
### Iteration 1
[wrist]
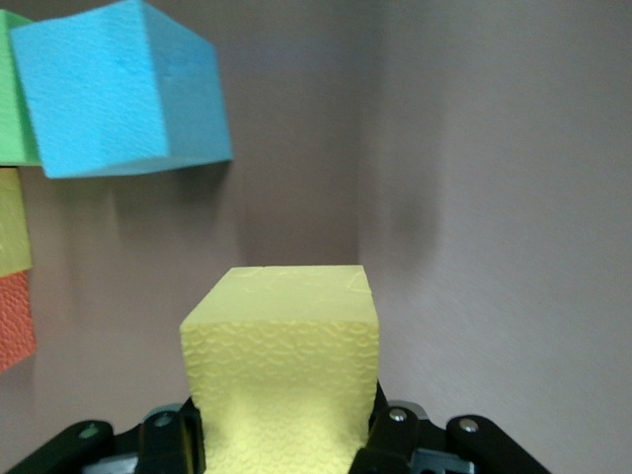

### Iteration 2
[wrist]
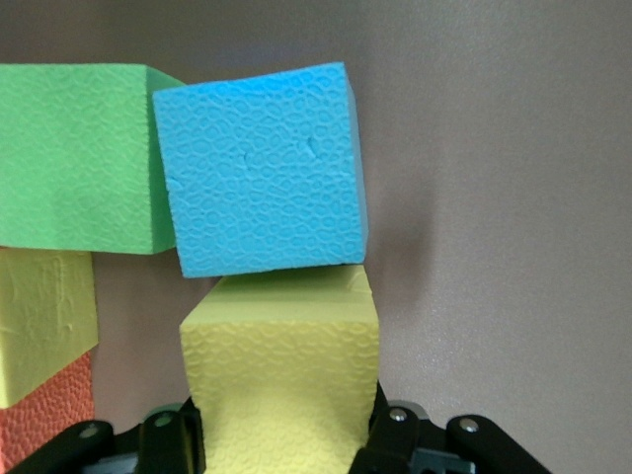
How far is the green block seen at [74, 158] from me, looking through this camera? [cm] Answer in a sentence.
The depth of the green block seen at [74, 158] is 12.1 centimetres.
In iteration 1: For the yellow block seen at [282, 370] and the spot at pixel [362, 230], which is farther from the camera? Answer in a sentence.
Of the pair the yellow block seen at [282, 370] and the spot at pixel [362, 230], the one farther out is the spot at pixel [362, 230].
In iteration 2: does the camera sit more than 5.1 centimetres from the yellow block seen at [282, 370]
Yes.
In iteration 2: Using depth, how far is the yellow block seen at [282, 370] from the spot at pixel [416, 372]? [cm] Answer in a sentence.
The segment joining the yellow block seen at [282, 370] and the spot at pixel [416, 372] has a length of 9.5 centimetres.
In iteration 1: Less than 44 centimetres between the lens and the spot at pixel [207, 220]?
Yes.
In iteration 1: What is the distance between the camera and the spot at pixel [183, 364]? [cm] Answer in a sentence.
The distance between the camera and the spot at pixel [183, 364] comes out to 23.4 centimetres.
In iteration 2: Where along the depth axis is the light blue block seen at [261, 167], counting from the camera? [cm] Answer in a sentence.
Measured from the camera, the light blue block seen at [261, 167] is 11.3 centimetres away.
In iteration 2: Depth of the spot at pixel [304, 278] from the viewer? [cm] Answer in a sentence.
Relative to the camera, the spot at pixel [304, 278] sits at a depth of 14.1 centimetres.
